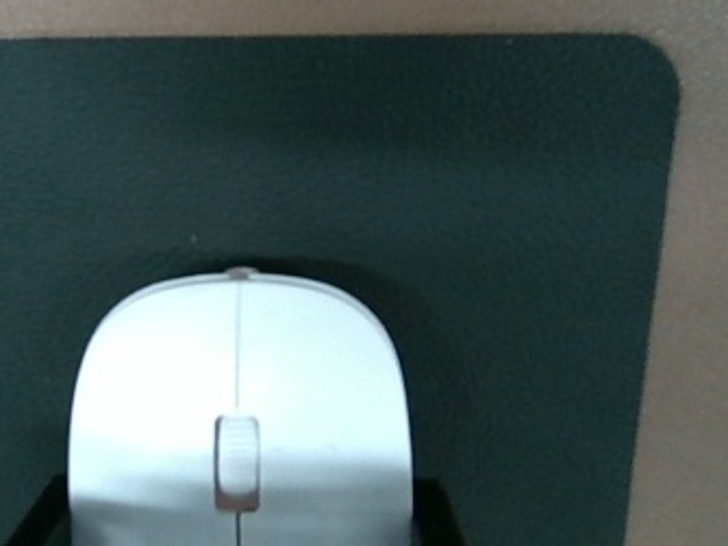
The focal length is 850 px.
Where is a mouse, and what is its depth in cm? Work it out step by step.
Pixel: (240, 436)
Edges: (70, 504), (411, 504)
Size in the image = 411 - 70 = 341 px
Actual size ≈ 5.5 cm
Distance = focal length * actual size / size in the image = 850 * 5.5 / 341 = 13.7 cm
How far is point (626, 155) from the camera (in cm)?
14.8
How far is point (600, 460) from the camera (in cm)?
16.5
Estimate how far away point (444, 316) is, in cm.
15.7
